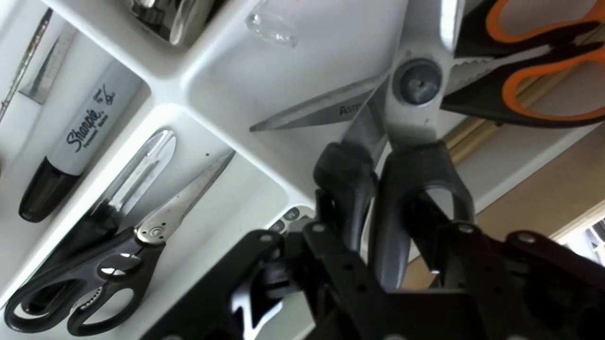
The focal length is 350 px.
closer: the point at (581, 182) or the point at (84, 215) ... The point at (581, 182).
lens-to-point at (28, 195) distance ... 8.8 inches.
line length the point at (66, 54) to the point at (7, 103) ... 1.8 inches.
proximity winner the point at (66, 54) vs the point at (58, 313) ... The point at (66, 54).
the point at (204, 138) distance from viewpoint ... 9.0 inches.
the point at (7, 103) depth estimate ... 7.8 inches.
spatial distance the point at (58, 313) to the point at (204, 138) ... 6.7 inches.
